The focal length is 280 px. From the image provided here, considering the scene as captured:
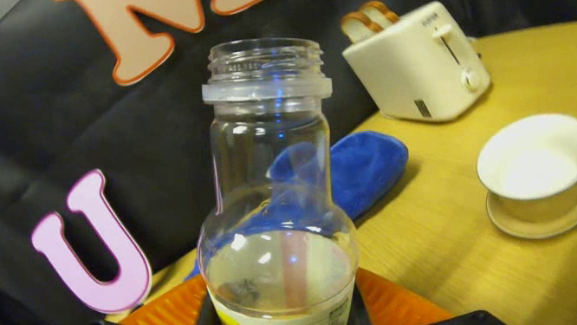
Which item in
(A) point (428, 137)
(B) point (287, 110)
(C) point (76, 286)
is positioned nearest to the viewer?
(B) point (287, 110)

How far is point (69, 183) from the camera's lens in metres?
0.492

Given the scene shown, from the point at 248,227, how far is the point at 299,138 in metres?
0.038

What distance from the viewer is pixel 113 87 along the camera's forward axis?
459 millimetres

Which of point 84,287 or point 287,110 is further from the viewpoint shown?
point 84,287

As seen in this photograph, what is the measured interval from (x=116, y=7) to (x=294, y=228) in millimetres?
575

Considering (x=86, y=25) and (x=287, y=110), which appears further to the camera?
(x=86, y=25)

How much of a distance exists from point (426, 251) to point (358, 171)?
0.500ft

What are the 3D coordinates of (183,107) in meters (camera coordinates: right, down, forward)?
(-0.209, -0.123, 0.513)

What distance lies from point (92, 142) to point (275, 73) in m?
0.575

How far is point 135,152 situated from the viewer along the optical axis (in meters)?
0.515

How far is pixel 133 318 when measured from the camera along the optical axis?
0.082 metres

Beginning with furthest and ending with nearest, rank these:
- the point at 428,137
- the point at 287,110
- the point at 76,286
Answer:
1. the point at 76,286
2. the point at 428,137
3. the point at 287,110

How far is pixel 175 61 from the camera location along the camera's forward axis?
1.561 feet

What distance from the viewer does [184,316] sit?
0.090 m

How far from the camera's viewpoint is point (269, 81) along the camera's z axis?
8.1cm

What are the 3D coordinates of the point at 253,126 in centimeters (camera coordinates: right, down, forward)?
(-1.1, -1.2, 8.5)

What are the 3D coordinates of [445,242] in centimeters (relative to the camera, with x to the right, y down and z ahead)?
(13.4, 7.9, 20.3)

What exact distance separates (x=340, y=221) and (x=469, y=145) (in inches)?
11.24

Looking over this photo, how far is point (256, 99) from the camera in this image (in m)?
0.081

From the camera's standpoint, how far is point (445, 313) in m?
0.082

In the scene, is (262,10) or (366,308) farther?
(262,10)

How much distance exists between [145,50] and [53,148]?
334 mm
